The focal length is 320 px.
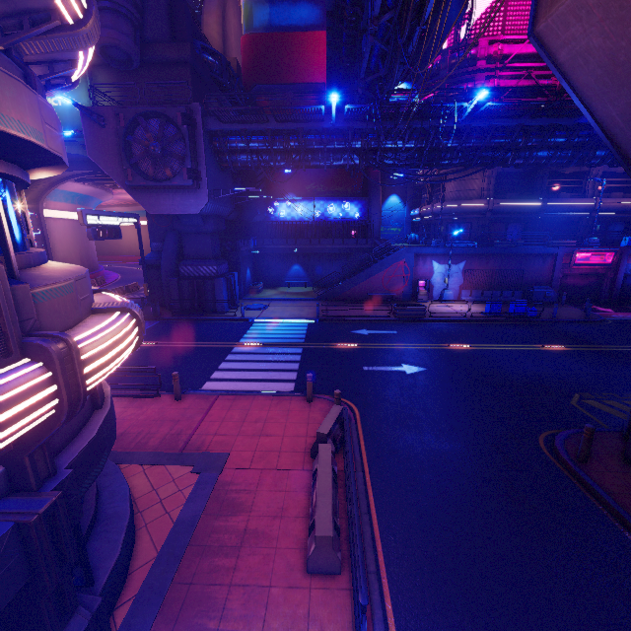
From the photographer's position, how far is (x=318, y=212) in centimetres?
3888

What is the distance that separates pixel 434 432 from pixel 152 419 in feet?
30.2

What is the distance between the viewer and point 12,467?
3.67 metres

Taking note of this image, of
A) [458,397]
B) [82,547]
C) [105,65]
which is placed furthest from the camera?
[105,65]

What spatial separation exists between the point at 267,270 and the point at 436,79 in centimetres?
2364

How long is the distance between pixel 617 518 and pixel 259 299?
25426mm

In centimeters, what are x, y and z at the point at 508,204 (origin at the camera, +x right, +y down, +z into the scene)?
(1877, -1080, 3072)

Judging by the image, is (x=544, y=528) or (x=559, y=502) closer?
(x=544, y=528)

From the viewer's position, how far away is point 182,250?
25797 mm

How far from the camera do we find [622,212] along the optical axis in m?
30.9

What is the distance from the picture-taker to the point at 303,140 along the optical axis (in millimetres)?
20188

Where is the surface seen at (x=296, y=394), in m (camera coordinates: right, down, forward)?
(-0.73, 3.02, 12.00)

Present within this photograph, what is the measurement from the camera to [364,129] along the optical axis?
19.8 metres

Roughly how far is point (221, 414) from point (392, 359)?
878 cm

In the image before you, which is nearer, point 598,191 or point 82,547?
point 82,547

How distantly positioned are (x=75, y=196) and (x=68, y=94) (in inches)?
593

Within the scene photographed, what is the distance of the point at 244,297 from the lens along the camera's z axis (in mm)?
29594

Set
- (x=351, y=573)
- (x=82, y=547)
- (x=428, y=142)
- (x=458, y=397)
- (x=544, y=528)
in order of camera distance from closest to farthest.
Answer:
(x=82, y=547)
(x=351, y=573)
(x=544, y=528)
(x=458, y=397)
(x=428, y=142)

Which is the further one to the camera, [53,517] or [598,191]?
[598,191]

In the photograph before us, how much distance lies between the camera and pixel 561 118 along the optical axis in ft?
60.4

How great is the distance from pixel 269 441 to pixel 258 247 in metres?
27.3

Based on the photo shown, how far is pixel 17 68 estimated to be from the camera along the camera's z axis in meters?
4.01

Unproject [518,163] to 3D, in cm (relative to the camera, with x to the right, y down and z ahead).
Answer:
(1375, -1034, 2141)
